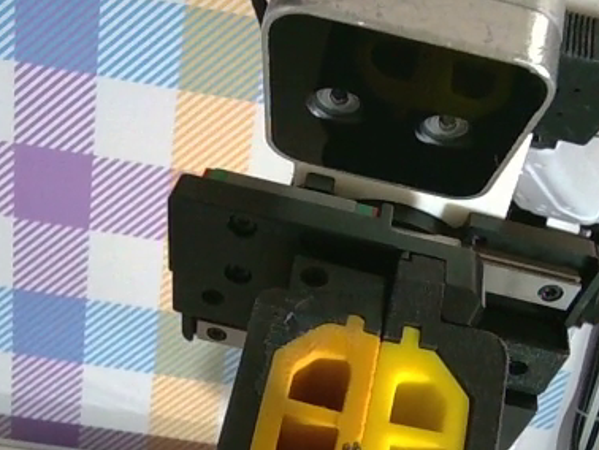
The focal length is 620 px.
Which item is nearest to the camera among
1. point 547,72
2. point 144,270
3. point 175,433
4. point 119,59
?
point 547,72

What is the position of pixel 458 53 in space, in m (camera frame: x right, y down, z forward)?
(0.021, -0.022, 0.081)

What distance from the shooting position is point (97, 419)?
2.671 ft

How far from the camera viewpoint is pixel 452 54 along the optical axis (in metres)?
0.08

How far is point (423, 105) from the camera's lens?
0.306 ft

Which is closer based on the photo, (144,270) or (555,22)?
(555,22)

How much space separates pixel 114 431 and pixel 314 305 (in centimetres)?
78.0

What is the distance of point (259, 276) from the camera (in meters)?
0.14

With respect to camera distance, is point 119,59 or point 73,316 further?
point 73,316

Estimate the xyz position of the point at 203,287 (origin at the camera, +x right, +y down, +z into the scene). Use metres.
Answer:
(-0.023, 0.015, 0.153)

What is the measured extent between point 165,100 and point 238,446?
649mm

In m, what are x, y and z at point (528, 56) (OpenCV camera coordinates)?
(0.030, -0.022, 0.081)

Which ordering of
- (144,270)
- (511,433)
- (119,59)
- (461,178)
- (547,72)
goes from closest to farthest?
(547,72)
(461,178)
(511,433)
(119,59)
(144,270)

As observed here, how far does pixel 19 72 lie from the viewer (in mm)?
718

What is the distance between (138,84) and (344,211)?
0.63 m

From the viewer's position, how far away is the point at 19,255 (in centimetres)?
76.8

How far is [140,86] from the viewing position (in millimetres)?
716

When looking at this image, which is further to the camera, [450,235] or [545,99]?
[450,235]

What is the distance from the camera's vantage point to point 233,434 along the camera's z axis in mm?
109

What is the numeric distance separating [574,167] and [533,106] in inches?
12.17

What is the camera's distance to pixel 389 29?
0.08m

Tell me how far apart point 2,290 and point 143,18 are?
36.7 cm
